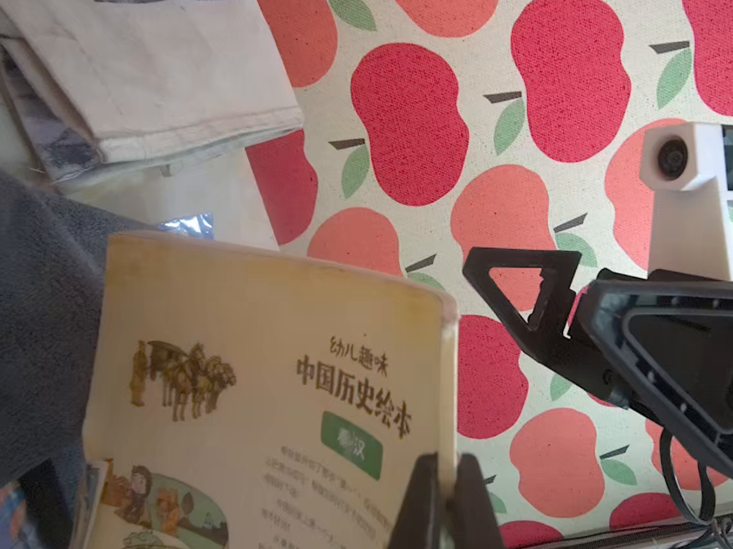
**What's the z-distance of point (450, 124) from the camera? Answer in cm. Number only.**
51.7

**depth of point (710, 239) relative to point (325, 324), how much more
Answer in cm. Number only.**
5.7

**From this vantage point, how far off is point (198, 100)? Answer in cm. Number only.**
31.0

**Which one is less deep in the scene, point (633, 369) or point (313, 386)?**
point (313, 386)

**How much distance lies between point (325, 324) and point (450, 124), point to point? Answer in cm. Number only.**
45.3

